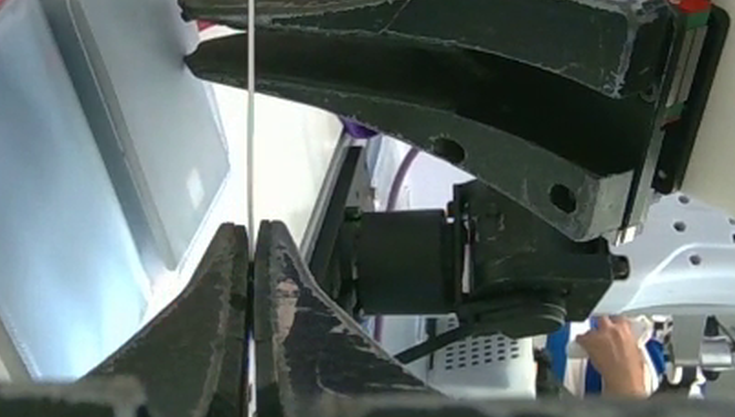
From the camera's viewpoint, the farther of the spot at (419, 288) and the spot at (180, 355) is the spot at (419, 288).
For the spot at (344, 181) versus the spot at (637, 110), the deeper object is the spot at (344, 181).
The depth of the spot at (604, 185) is 194 mm.
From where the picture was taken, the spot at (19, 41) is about 159 mm away.
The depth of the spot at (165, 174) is 214 mm.
